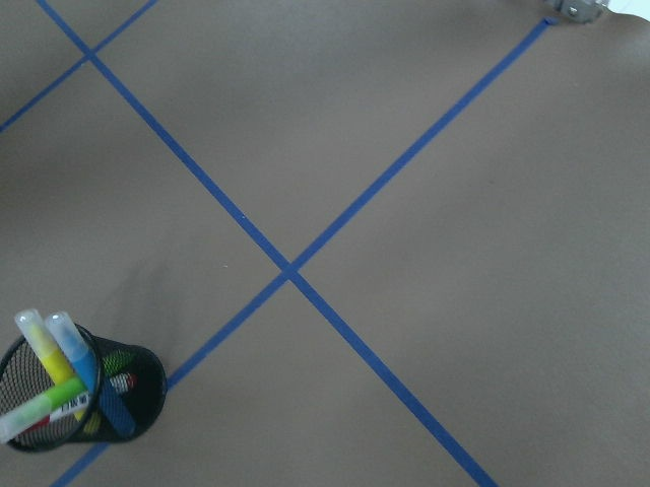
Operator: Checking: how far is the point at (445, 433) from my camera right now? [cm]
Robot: Looks like 36 cm.
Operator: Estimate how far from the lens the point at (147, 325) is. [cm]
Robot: Roughly 44 cm.
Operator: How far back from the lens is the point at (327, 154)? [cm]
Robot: About 47 cm.
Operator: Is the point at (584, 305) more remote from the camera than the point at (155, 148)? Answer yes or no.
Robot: no
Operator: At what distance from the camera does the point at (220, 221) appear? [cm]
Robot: Its depth is about 46 cm.
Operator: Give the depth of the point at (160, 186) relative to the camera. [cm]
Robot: I'd say 49 cm.
